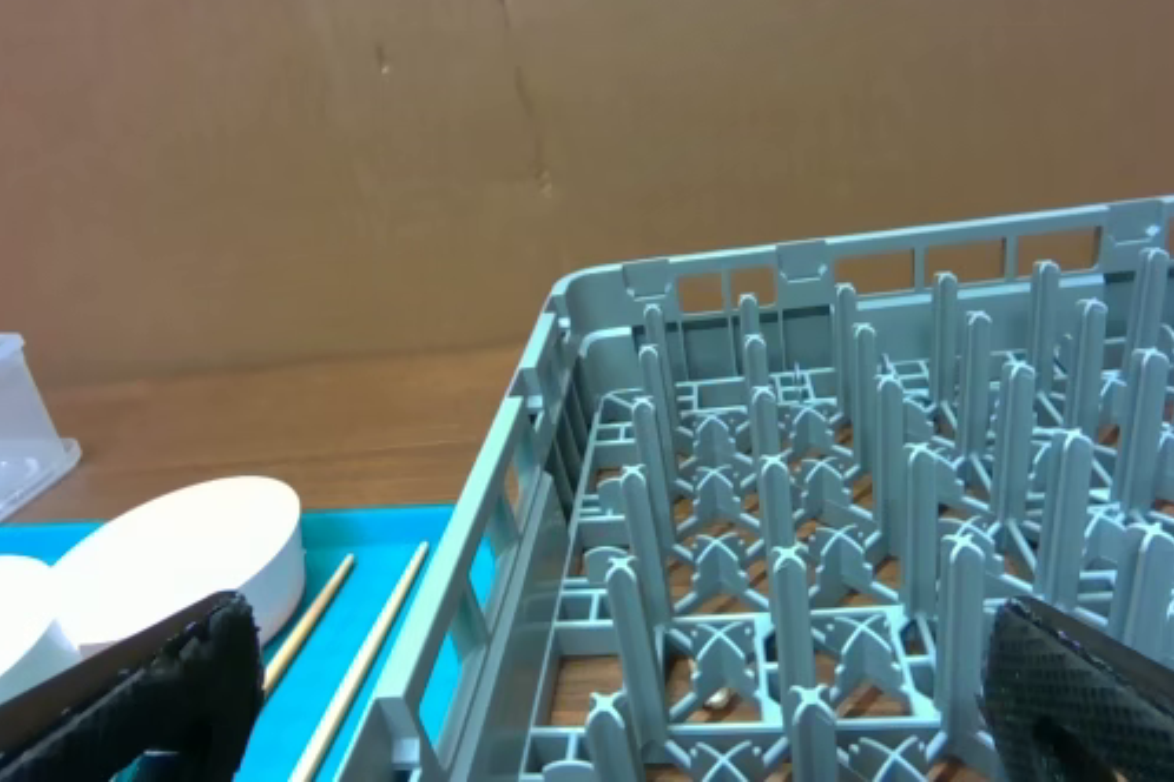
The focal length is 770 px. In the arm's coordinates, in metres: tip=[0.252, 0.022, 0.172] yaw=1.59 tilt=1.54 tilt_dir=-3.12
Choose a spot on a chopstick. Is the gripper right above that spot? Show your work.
Chopstick: at (312, 615)
Where the gripper would land: below the picture
Gap right in the picture: about -0.182 m
Gap up in the picture: about 0.209 m
Picture right, in the arm's axes = (cos(yaw), sin(yaw)) = (cos(1.59), sin(1.59)) = (-0.019, 1.000)
Picture up, in the arm's axes = (-sin(yaw), cos(yaw)) = (-1.000, -0.019)
Move = gap right * picture right + gap up * picture up = -0.182 * (-0.019, 1.000) + 0.209 * (-1.000, -0.019) = (-0.206, -0.186) m
New position = tip + move = (0.252, 0.022) + (-0.206, -0.186) = (0.046, -0.164) m
Distance to move = sqrt((-0.206)^2 + (-0.186)^2) = 0.278 m
Lined up (within 0.02 m)? 0.278 >= 0.02, so no
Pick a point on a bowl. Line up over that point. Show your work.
Bowl: at (182, 559)
Where the gripper would land: below the picture
Gap right in the picture: about -0.238 m
Gap up in the picture: about 0.216 m
Picture right, in the arm's axes = (cos(yaw), sin(yaw)) = (cos(1.59), sin(1.59)) = (-0.019, 1.000)
Picture up, in the arm's axes = (-sin(yaw), cos(yaw)) = (-1.000, -0.019)
Move = gap right * picture right + gap up * picture up = -0.238 * (-0.019, 1.000) + 0.216 * (-1.000, -0.019) = (-0.211, -0.242) m
New position = tip + move = (0.252, 0.022) + (-0.211, -0.242) = (0.041, -0.220) m
Distance to move = sqrt((-0.211)^2 + (-0.242)^2) = 0.321 m
Lined up before moving (within 0.02 m)? 0.321 >= 0.02, so no
